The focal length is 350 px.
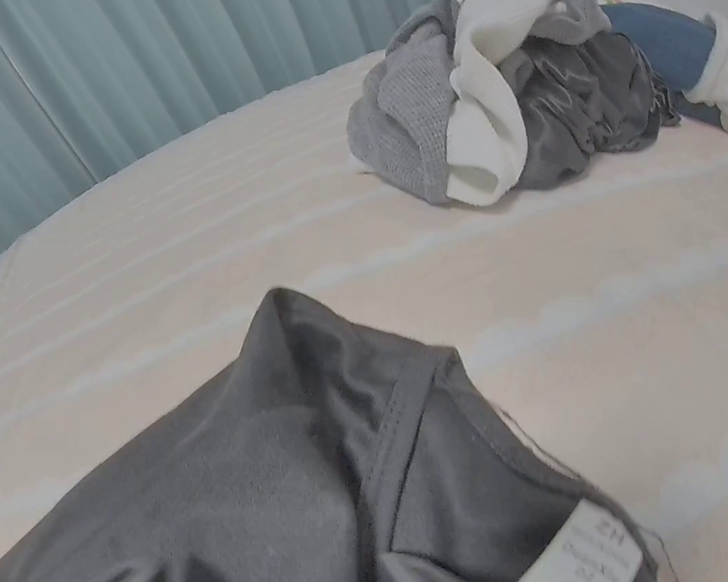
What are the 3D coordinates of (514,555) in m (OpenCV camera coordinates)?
(0.042, 0.062, 0.073)

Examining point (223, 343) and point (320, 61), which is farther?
point (320, 61)

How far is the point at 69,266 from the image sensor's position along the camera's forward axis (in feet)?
1.206

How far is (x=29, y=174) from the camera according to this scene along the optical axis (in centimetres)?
110.1

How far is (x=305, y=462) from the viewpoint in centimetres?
8.6

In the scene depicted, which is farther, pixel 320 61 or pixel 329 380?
pixel 320 61

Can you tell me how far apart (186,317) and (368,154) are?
0.568 ft

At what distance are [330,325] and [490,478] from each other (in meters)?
0.076

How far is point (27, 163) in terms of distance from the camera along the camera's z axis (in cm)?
107.6

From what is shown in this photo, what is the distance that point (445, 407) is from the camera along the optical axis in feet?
0.365

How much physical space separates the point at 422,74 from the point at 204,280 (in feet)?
0.627

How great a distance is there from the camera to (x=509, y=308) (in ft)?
0.488

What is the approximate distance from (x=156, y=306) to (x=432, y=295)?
178mm

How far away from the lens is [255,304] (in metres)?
0.187

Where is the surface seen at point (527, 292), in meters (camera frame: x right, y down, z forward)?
(0.070, -0.001, 0.154)

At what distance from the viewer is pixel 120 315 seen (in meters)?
0.221

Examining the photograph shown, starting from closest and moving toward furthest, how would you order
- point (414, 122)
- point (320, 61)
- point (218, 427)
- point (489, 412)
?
point (218, 427) < point (489, 412) < point (414, 122) < point (320, 61)

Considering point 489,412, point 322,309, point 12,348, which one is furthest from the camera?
point 12,348

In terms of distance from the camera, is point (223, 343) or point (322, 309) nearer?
point (322, 309)

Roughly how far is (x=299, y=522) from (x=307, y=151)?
374 millimetres

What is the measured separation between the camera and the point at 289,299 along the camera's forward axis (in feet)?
0.452

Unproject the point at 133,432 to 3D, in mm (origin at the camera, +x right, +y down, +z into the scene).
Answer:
(-107, 64, 133)

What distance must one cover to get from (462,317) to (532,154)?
12.2cm
